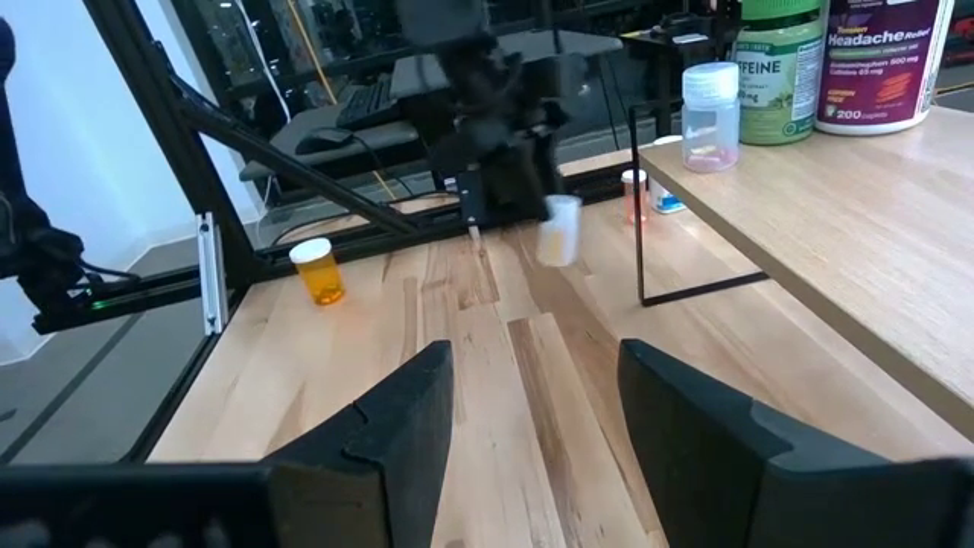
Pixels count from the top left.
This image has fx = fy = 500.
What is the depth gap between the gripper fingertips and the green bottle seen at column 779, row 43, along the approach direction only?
Looks like 9.0 inches.
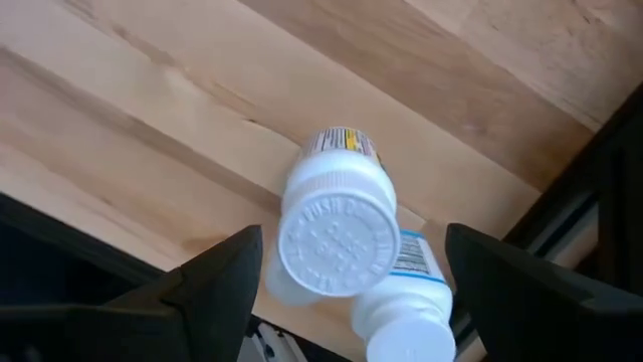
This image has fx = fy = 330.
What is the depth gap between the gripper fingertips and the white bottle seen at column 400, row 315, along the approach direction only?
Looks like 0.5 inches.
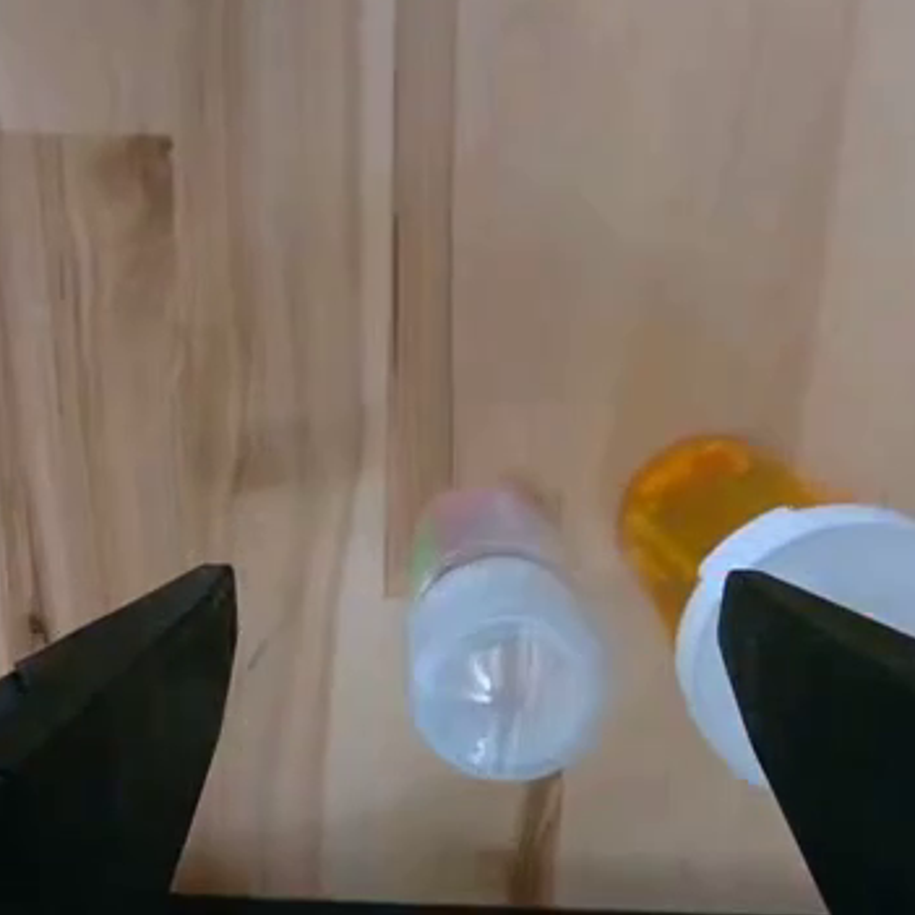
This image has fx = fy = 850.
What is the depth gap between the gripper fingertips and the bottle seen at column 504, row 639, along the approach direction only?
Looks like 2.1 inches.
